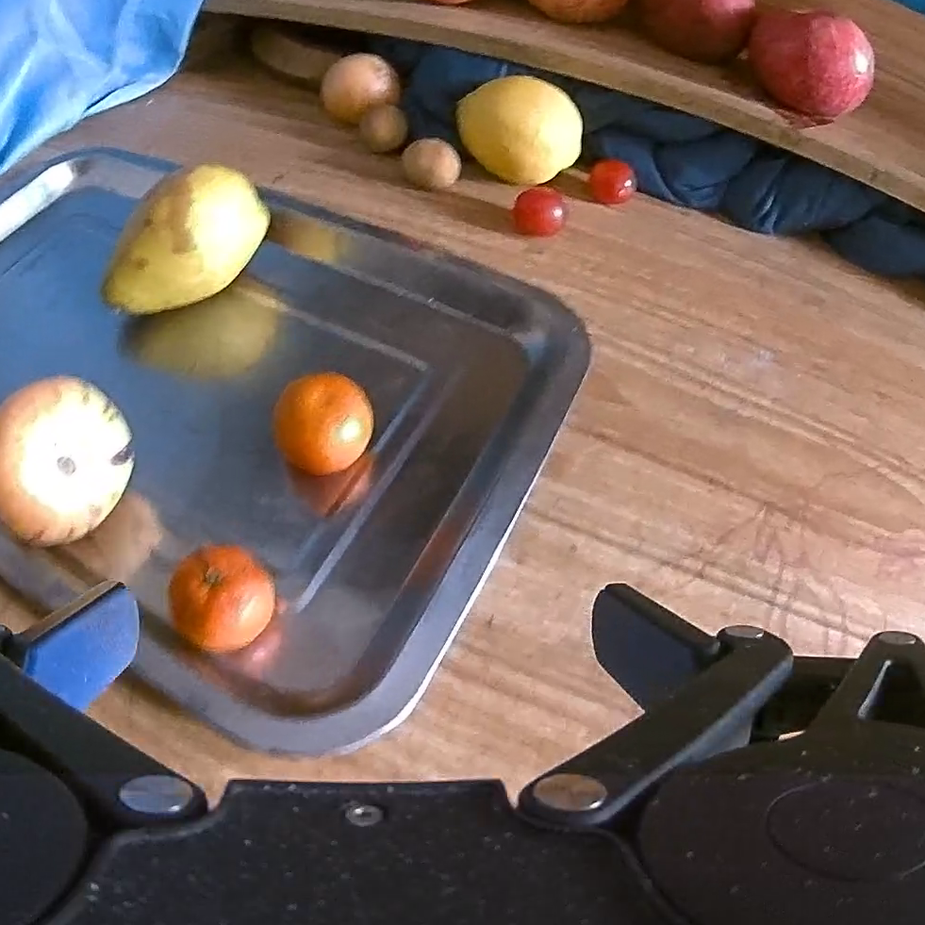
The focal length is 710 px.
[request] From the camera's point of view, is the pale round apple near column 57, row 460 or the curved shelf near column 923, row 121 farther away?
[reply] curved shelf
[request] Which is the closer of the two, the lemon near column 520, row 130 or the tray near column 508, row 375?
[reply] tray
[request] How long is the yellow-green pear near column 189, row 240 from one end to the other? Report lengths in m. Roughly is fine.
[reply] 0.07
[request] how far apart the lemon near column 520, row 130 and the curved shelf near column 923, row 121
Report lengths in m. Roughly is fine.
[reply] 0.26
